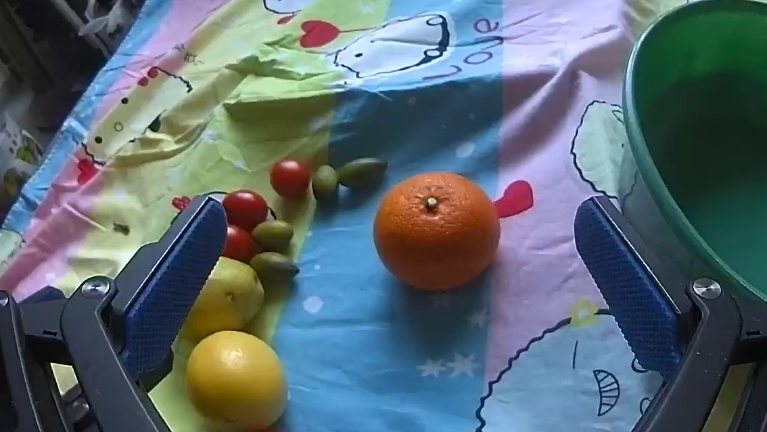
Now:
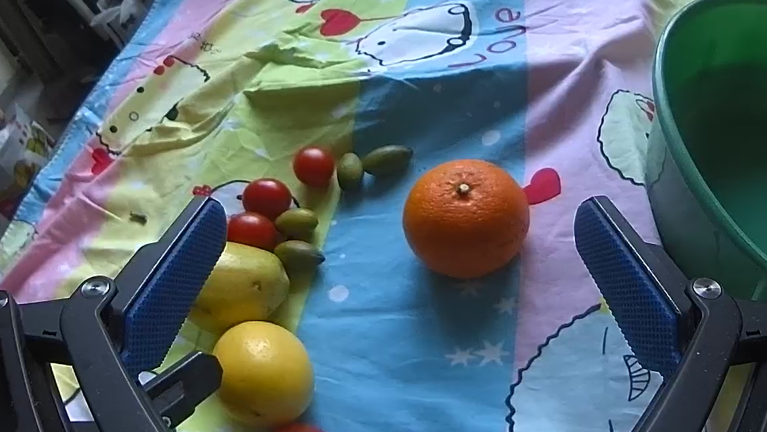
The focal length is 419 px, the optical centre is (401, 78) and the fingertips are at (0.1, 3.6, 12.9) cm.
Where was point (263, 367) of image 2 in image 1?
[235, 375]
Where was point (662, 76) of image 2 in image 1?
[632, 89]
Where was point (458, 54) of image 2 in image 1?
[434, 66]
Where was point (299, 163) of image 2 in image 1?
[276, 175]
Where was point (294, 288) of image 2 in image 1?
[270, 298]
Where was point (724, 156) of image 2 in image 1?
[699, 167]
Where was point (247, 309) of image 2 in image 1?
[221, 319]
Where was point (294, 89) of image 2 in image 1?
[272, 101]
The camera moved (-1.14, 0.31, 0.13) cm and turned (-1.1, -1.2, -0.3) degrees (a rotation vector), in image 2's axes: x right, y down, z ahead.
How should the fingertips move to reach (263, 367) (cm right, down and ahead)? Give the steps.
In image 1: (235, 375)
Lens distortion: too large to triangulate
Depth ≈ 14.3 cm
Right of the camera ≈ -6.0 cm
Down from the camera ≈ 12.6 cm
Offset = (right, down, depth) − fingertips = (-6.0, 12.6, 14.3) − (0.1, 3.6, 12.9) = (-6.1, 9.0, 1.4) cm
Would the fingertips close on that exact spot? no
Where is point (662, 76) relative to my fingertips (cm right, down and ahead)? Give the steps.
In image 1: (632, 89)
Lens distortion: too large to triangulate
Depth ≈ 15.9 cm
Right of the camera ≈ 11.5 cm
Down from the camera ≈ -0.1 cm
Offset = (right, down, depth) − fingertips = (11.5, -0.1, 15.9) − (0.1, 3.6, 12.9) = (11.4, -3.7, 3.0) cm
Would the fingertips close on that exact spot? no
